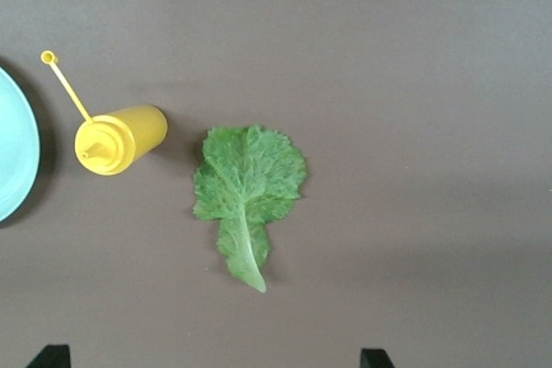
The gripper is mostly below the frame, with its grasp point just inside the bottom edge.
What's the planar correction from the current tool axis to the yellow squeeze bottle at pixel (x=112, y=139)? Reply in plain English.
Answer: It's 93 mm left and 66 mm up in the gripper's frame.
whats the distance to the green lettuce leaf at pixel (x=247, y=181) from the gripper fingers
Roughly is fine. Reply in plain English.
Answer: Around 348 mm, I'd say.
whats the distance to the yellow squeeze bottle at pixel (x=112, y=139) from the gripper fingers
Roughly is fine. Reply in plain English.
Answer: Around 245 mm, I'd say.
